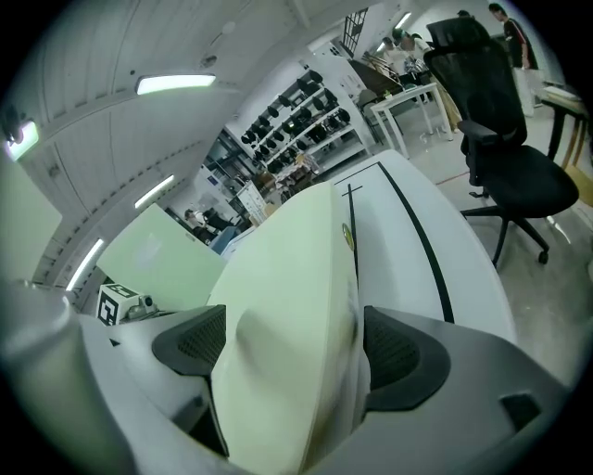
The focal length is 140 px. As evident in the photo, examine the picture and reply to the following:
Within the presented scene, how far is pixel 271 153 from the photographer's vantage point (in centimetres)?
271.4

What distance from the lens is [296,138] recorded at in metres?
2.347

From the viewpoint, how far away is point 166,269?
11.89 inches

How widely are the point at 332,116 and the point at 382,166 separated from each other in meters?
2.668

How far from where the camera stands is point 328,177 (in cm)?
267.2

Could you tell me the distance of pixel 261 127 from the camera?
7.721 ft

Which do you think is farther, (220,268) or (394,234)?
(220,268)

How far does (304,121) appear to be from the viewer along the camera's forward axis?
84.56 inches

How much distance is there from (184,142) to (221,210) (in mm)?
2673

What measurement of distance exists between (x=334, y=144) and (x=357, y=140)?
2.074ft

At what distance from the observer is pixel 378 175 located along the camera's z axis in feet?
0.764

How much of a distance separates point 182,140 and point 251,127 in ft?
5.619

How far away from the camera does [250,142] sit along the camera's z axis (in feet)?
8.435

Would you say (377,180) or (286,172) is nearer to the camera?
(377,180)

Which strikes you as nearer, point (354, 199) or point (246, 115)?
point (354, 199)

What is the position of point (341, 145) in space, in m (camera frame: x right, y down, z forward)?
(1.134, -2.239, 2.933)

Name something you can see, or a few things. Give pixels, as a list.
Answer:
- pale green file [287,242]

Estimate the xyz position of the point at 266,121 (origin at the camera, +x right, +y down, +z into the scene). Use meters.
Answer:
(-0.533, -2.221, 2.212)
